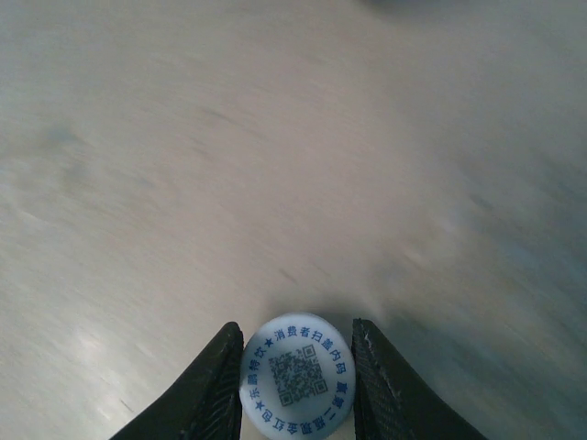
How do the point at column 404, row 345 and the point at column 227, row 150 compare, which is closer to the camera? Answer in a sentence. When the point at column 404, row 345 and the point at column 227, row 150 are compared by distance to the camera, the closer is the point at column 404, row 345.
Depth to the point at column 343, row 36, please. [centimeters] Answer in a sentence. The photo places the point at column 343, row 36 at a depth of 14.2 cm.
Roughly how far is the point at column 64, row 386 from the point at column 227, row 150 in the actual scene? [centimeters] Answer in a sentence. The 3D distance between the point at column 64, row 386 and the point at column 227, row 150 comes to 9.1 cm.
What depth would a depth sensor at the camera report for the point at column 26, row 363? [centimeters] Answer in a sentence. The depth of the point at column 26, row 363 is 11.1 cm.
